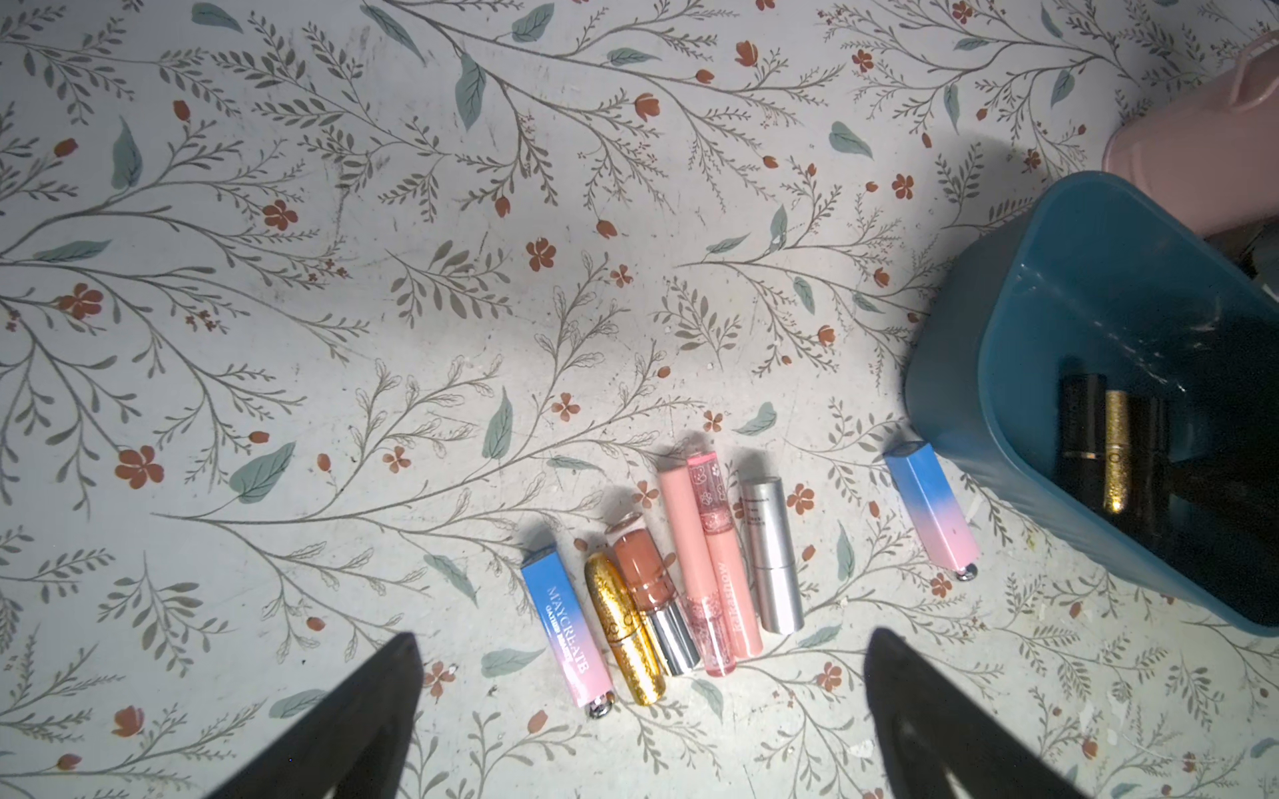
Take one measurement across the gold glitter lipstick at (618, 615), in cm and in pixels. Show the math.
Real size ≈ 7.5 cm
Edge pixels: (592, 555), (656, 701)
Size in pixels = √((656 - 592)² + (701 - 555)²) = 159 px
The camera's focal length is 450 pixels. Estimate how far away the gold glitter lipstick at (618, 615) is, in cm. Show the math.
Distance = focal length × real size / size in pixels = 450 × 7.5 / 159 = 21.2 cm
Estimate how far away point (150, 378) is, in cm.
20.9
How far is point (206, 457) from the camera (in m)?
0.211
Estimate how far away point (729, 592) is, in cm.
23.7
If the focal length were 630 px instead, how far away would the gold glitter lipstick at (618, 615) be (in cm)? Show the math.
Distance = focal length × real size / size in pixels = 630 × 7.5 / 159 = 29.7 cm
